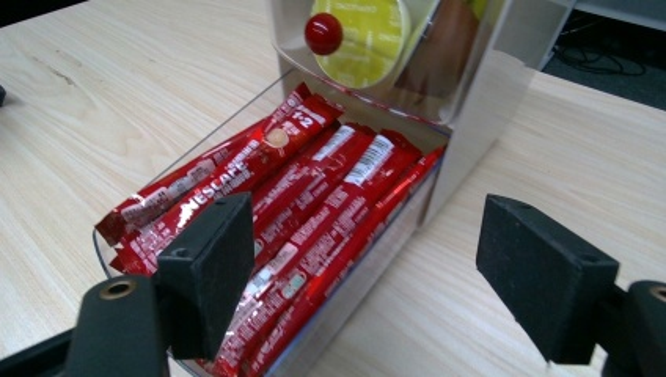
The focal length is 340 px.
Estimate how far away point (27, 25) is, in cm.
45.2
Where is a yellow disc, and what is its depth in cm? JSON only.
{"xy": [358, 65], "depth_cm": 17.0}
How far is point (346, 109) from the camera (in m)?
0.21
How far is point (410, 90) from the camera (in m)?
0.16
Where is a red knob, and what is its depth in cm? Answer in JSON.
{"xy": [322, 27], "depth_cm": 14.4}
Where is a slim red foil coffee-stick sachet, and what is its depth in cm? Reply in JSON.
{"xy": [275, 140], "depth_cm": 19.4}
